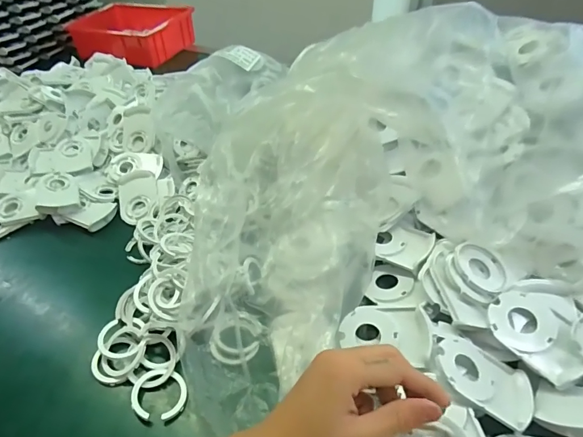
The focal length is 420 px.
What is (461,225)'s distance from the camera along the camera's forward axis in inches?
18.99

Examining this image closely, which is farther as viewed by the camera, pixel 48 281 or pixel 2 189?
pixel 2 189

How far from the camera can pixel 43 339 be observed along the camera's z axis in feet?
1.418

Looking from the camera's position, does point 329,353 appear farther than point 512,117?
No

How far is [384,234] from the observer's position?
0.492 m

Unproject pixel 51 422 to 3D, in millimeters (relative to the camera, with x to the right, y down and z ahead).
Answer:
(-227, 192, 359)

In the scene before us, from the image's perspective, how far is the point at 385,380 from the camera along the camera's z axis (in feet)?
0.950

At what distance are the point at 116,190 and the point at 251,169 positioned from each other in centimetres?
25.5

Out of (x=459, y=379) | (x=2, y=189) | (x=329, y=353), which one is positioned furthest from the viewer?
(x=2, y=189)

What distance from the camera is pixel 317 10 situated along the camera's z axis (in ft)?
5.458

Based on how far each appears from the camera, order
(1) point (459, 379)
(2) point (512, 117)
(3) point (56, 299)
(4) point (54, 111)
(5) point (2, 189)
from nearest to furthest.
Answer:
(1) point (459, 379) < (3) point (56, 299) < (2) point (512, 117) < (5) point (2, 189) < (4) point (54, 111)

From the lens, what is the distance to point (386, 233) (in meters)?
0.492

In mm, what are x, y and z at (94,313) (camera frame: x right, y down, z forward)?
(-232, 111, 457)

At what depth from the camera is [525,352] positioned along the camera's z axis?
1.256 feet

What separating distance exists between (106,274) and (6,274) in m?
0.144

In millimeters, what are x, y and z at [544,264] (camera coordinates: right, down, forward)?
(246, 47, 451)

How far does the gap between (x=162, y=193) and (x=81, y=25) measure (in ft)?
2.814

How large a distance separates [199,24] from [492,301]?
1.601m

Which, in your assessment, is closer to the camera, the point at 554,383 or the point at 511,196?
the point at 554,383

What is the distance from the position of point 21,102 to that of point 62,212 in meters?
0.368

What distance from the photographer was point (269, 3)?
164.8 cm

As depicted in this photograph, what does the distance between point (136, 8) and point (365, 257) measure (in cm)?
121.6

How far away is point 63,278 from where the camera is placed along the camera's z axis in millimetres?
495
